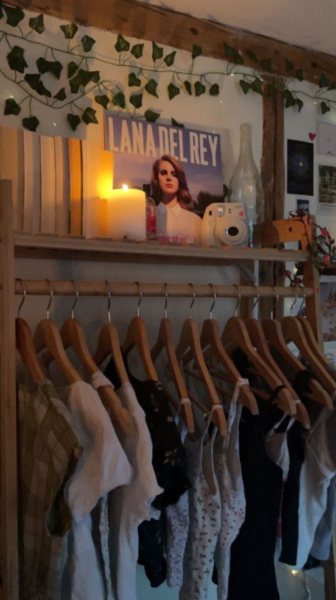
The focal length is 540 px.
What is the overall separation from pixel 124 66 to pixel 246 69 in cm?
45

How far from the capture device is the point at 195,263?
173 cm

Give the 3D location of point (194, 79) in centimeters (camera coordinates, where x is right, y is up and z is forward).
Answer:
(9, 71, 175)

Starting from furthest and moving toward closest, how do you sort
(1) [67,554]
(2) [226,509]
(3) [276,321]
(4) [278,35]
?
(4) [278,35] → (3) [276,321] → (2) [226,509] → (1) [67,554]

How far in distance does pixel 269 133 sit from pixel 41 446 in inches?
52.5

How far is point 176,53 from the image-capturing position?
67.7 inches

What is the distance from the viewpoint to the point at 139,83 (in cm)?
163

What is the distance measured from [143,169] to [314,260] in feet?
1.88

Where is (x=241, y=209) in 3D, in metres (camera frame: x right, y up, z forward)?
(0.21, 0.26, 1.57)

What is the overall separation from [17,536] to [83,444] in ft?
0.83

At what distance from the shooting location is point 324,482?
1347 mm

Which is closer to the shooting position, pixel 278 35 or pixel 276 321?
pixel 276 321

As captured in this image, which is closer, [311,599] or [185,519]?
[185,519]

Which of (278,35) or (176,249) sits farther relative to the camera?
(278,35)

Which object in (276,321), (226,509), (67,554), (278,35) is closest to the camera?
(67,554)

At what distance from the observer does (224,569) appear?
128 centimetres

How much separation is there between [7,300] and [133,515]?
512 millimetres

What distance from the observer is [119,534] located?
1.12 metres

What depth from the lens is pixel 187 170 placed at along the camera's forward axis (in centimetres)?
170

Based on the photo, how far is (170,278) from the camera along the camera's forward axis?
1708 mm

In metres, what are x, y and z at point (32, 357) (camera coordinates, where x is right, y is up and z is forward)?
(-0.30, -0.13, 1.17)

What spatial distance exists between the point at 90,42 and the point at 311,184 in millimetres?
905

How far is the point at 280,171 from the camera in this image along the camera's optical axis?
6.17ft
